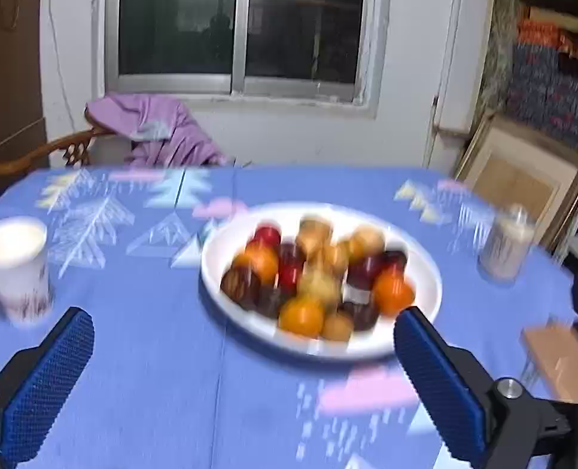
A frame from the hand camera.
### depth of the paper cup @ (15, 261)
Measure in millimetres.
About 241 millimetres

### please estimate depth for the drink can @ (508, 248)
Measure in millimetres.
About 415 millimetres

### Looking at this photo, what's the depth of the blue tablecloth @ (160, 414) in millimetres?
About 240 millimetres

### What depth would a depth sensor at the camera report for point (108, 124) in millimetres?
About 1025 millimetres

